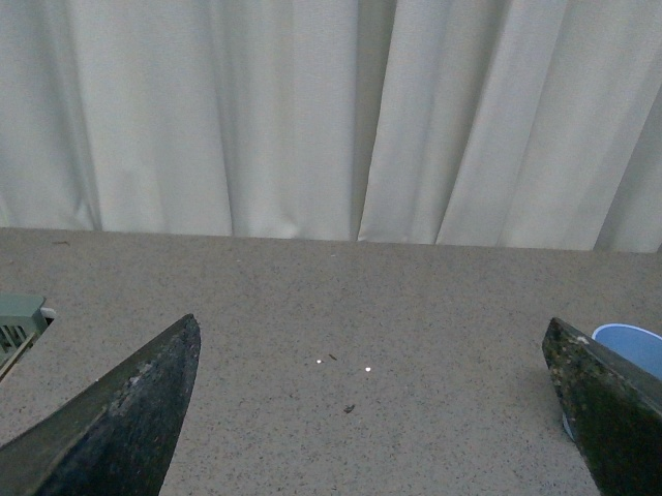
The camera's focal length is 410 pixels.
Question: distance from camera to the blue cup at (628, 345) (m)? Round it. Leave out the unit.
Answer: 0.37

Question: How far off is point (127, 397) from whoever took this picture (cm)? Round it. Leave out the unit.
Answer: 7

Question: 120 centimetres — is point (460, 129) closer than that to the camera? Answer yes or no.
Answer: Yes

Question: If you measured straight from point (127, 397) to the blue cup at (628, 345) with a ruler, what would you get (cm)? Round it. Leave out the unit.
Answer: 43

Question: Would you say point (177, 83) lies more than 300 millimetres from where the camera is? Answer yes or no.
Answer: Yes

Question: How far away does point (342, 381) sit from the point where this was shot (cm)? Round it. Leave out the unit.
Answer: 43

